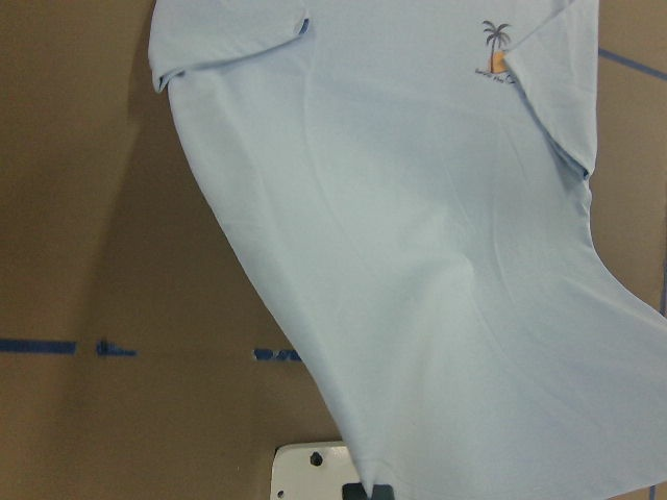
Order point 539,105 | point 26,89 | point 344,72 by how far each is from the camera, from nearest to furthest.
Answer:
1. point 26,89
2. point 344,72
3. point 539,105

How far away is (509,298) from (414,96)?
0.22 meters

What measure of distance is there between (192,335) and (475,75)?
1.274 feet

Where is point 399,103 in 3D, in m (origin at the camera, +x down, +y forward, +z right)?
(-0.146, 0.474, 0.064)

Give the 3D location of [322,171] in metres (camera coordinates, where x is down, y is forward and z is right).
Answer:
(-0.072, 0.430, -0.010)

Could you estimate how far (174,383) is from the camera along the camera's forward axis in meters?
0.42

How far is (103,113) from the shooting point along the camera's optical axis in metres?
0.40

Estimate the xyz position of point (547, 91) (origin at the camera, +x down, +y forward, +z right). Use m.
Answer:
(-0.185, 0.554, 0.244)

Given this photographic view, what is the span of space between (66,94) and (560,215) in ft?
1.67

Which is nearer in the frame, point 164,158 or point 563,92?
point 164,158

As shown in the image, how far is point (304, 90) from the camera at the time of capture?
1.438 feet

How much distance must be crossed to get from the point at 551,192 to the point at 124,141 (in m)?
0.45

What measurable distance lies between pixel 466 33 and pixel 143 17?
31.8cm

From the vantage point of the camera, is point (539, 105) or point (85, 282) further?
point (539, 105)

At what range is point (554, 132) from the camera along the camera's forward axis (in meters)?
0.56

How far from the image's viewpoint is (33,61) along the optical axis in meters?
0.39

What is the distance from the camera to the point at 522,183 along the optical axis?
0.53m

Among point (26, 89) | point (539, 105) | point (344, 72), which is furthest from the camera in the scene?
point (539, 105)

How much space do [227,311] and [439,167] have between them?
0.818 ft

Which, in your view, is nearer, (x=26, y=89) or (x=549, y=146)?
(x=26, y=89)

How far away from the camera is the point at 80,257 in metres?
0.40

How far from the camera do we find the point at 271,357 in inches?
17.52

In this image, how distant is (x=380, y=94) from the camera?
18.40 inches
